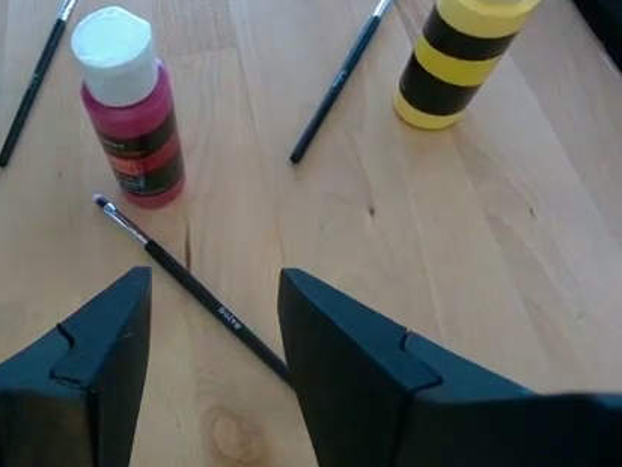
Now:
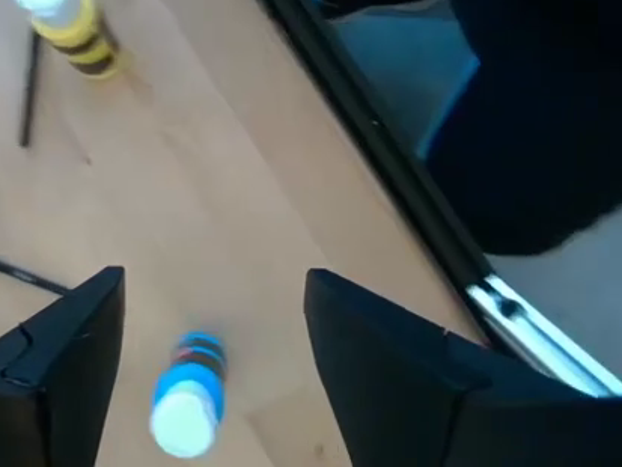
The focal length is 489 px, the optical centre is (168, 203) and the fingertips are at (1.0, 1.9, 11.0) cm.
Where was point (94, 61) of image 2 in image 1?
[456, 81]
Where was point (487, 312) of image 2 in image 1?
out of view
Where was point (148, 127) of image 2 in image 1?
[470, 202]
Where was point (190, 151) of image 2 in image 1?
[528, 251]
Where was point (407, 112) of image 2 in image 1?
out of view
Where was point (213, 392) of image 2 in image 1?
out of view
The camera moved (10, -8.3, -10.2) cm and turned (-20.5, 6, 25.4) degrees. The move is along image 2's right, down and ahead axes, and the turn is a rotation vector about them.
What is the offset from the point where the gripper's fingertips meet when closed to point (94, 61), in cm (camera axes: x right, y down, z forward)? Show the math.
In image 1: (456, 81)
Lens distortion: small
Without the rotation = (456, 81) rotated by (20.5, -6, -25.4) degrees = (313, -245)
Parallax in y = -245 − 61 = -306 px
Pixels from centre = -245 − 203 = -448 px
Depth = (focal length × move down − pixels from centre × move ahead) / parallax = (489 × (-8.3) − (-448) × (-10.2)) / (-306) = (-4058.7 − 4569.6) / (-306) = -8628.3 / (-306) = 28.2 cm
Right of the camera = (x − centre x) × depth / focal length = (94 − 168) × 28.2 / 489 = -4.3 cm
Down from the camera = (y − centre y) × depth / focal length = (61 − 203) × 28.2 / 489 = -8.2 cm
From the fingertips = (right, down, depth) − fingertips = (-4.3, -8.2, 28.2) − (1.0, 1.9, 11.0) = (-5.3, -10.1, 17.2) cm
Is that point where the fingertips would close? no
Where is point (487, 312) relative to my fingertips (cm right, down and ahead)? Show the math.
In image 1: out of view, so can't triangulate
Depth ≈ 27.5 cm
Right of the camera ≈ 18.1 cm
Down from the camera ≈ 6.2 cm
From the fingertips = (right, down, depth) − fingertips = (18.1, 6.2, 27.5) − (1.0, 1.9, 11.0) = (17.1, 4.3, 16.5) cm
Is that point where the fingertips would close? no
